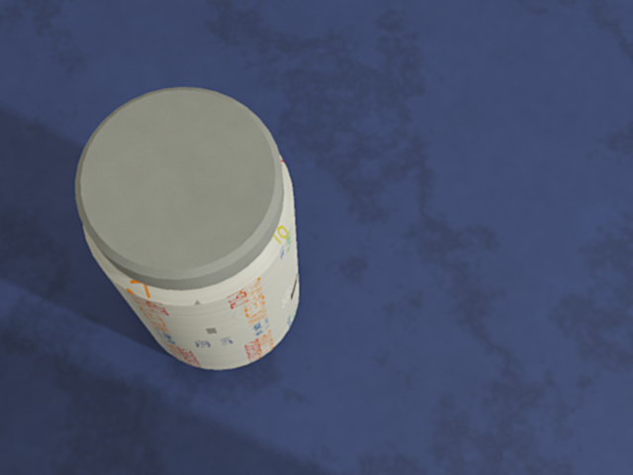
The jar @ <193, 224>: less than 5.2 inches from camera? No.
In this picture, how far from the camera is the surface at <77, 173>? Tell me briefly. Somewhere near 9.8 inches.
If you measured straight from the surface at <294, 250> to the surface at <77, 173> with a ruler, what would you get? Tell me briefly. They're about 3.0 inches apart.
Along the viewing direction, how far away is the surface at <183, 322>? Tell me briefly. Around 10.9 inches.
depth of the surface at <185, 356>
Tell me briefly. The depth is 13.2 inches.
